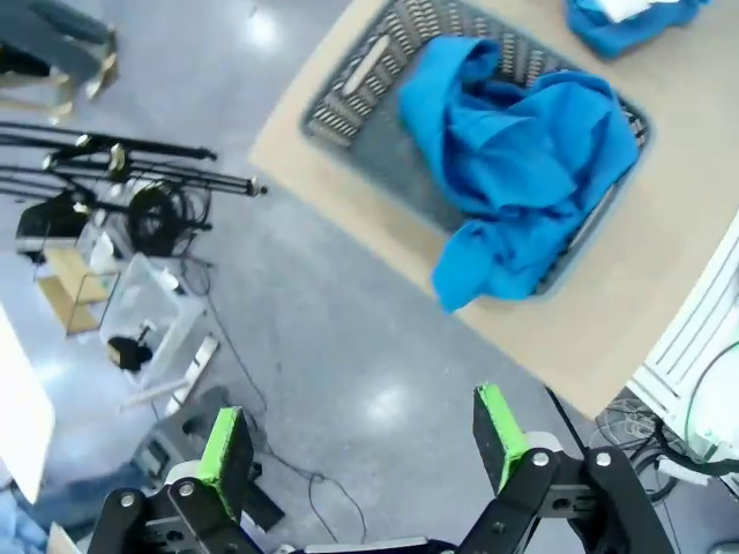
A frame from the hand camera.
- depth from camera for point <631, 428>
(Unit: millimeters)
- about 1186 millimeters
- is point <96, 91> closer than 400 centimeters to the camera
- yes
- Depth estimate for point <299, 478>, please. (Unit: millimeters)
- about 1592 millimeters
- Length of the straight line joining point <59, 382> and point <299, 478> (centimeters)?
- about 193.7 centimeters
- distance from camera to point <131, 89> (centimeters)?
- about 178.0 centimeters
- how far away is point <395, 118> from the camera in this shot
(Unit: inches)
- about 19.8 inches
